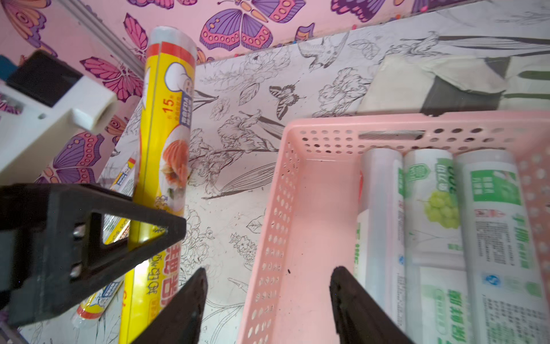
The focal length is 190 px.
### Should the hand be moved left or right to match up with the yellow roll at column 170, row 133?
From what I can see, left.

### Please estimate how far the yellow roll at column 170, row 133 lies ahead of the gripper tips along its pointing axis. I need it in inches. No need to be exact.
The yellow roll at column 170, row 133: 3 inches.

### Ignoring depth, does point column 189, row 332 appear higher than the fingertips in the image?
No.

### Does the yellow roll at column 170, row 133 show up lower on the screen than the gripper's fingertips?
No.

